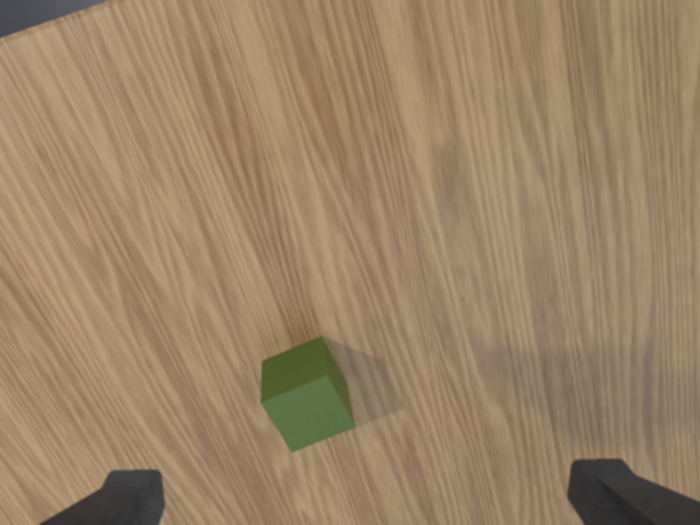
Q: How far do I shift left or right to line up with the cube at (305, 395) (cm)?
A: 1.4 cm to the left
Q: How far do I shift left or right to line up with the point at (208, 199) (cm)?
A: 5.2 cm to the left
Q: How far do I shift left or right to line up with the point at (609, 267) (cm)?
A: 12.1 cm to the right
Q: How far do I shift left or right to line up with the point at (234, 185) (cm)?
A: 4.2 cm to the left
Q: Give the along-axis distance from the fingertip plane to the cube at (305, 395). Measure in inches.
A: 4.3 in
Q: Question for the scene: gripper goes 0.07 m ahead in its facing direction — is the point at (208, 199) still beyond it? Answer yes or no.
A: yes
